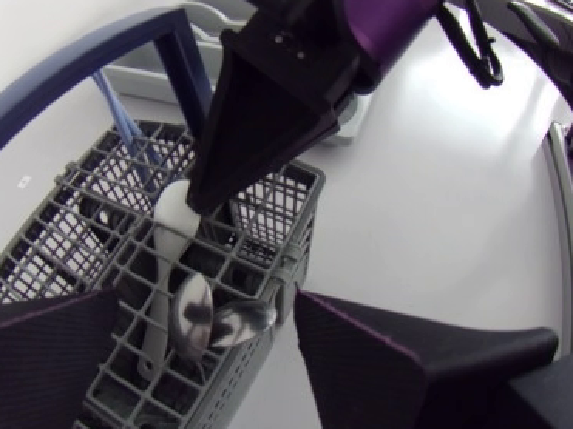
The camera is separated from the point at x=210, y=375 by 12.5 cm.
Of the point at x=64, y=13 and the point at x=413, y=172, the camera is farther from the point at x=64, y=13.
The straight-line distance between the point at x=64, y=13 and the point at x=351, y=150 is 68.0 cm.
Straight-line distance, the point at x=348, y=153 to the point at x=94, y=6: 71.3 cm.
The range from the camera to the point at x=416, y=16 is 11.8 cm.
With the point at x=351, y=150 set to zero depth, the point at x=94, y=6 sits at 26.6 cm.
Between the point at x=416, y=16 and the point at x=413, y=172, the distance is 24.5 cm.
